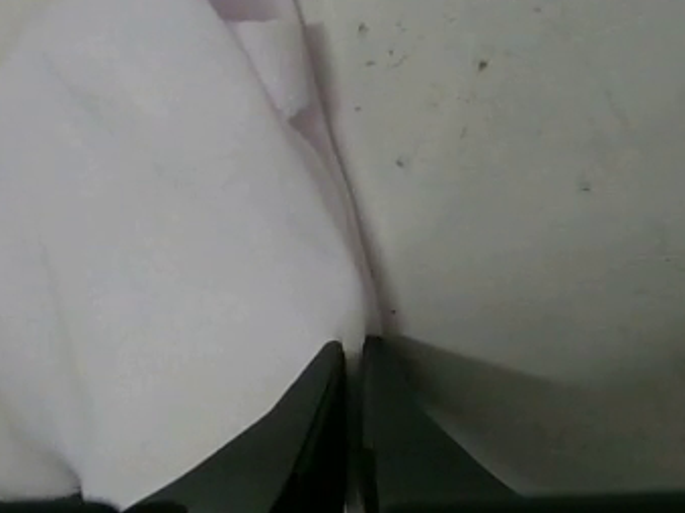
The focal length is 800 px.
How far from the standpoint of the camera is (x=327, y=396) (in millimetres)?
115

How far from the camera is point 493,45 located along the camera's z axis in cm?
11.2

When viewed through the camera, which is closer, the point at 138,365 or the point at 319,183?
the point at 319,183

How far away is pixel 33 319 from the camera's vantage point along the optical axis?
0.302 m

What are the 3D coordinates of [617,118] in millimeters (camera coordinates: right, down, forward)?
(35, -18, 99)

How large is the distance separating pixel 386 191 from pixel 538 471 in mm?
53

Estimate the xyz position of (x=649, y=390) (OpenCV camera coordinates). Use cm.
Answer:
(4.1, 1.8, 10.5)

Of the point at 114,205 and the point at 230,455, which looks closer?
the point at 230,455

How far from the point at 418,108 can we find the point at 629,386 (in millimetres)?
53

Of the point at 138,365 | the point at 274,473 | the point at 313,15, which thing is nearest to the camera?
the point at 274,473

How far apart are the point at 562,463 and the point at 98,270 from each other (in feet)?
0.535

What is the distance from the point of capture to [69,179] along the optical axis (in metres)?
0.241

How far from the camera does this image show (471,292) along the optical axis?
128mm

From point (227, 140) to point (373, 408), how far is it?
3.10 inches

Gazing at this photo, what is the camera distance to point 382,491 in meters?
0.079

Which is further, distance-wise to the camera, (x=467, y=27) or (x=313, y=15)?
(x=313, y=15)

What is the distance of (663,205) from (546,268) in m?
0.022

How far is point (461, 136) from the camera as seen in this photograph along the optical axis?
12.1 centimetres

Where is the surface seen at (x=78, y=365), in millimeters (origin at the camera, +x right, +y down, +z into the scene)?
(-90, 37, 277)

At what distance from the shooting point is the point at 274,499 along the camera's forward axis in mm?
77

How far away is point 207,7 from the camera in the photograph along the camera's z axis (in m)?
0.155

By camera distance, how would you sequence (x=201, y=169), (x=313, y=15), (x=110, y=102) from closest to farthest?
(x=313, y=15)
(x=201, y=169)
(x=110, y=102)

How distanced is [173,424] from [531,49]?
160 millimetres
